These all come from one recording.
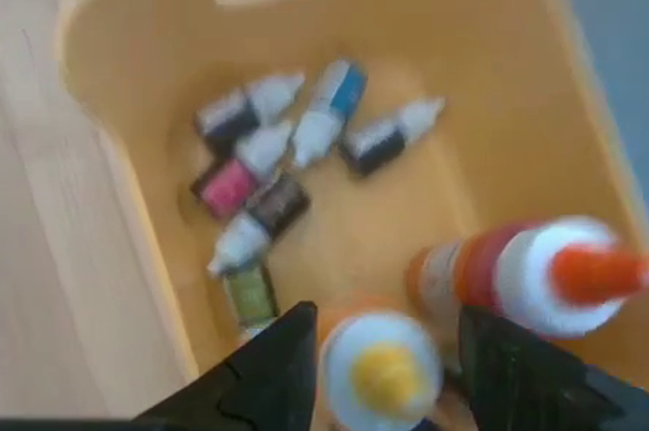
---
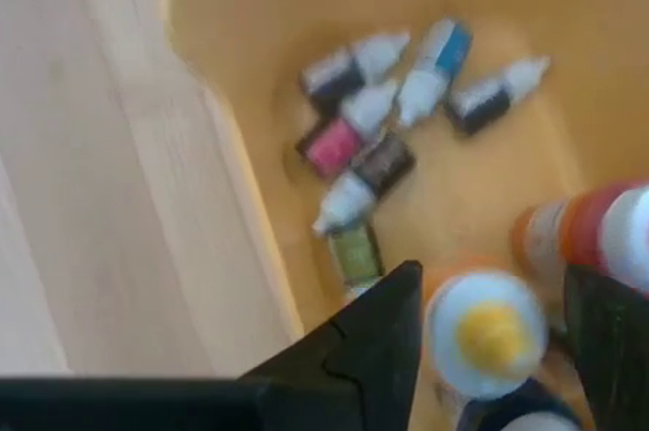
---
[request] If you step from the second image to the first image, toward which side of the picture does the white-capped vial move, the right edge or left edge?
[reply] left edge
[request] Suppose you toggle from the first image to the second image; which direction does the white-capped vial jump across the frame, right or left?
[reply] right
